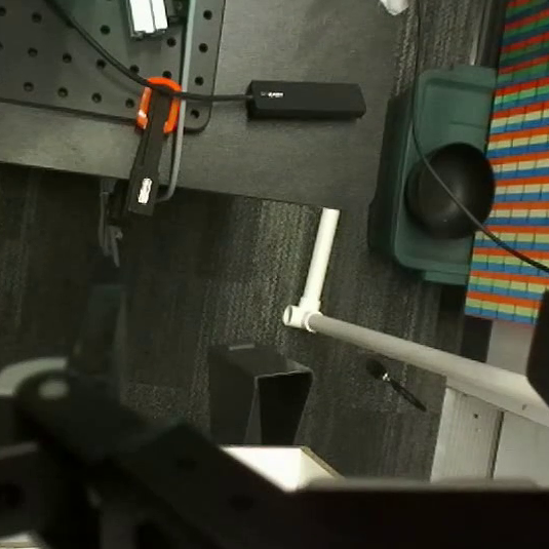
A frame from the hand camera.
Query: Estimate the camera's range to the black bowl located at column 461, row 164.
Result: I'd estimate 1.58 m.
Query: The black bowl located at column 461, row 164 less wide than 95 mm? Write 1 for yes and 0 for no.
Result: 0
